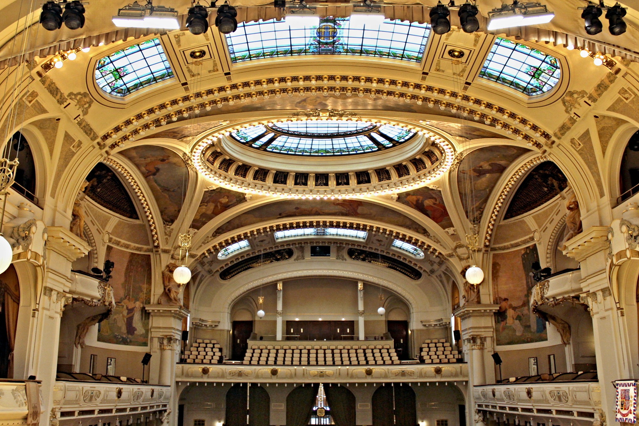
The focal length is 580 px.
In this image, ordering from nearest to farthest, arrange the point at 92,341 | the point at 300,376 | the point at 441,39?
1. the point at 441,39
2. the point at 92,341
3. the point at 300,376

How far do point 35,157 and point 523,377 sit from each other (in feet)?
64.9

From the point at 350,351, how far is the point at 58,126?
2171 centimetres

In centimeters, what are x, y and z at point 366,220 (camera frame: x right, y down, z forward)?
(235, 35, 2886)

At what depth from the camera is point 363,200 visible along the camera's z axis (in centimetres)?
2771

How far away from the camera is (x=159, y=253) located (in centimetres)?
2697

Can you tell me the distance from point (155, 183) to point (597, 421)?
1830 centimetres

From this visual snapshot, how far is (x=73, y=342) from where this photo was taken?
22.1m

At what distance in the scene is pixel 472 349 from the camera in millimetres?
27310

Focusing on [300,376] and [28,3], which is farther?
[300,376]

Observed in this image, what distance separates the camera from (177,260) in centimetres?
2695

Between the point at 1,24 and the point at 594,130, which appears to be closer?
the point at 1,24

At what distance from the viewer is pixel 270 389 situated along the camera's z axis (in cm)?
3203

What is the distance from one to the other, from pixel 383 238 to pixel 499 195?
28.2 feet

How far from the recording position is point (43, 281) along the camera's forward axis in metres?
15.8

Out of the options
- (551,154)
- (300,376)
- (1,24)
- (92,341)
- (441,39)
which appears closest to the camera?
(1,24)

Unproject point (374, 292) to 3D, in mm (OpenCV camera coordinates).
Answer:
(3387, 4953, 35997)

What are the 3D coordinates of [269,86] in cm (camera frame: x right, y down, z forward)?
(-143, -364, 1651)

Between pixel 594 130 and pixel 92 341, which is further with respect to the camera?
pixel 92 341

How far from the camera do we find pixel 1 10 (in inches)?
426

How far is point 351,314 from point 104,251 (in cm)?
1658

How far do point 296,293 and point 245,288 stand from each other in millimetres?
3396

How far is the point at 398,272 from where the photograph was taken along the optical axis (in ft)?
114
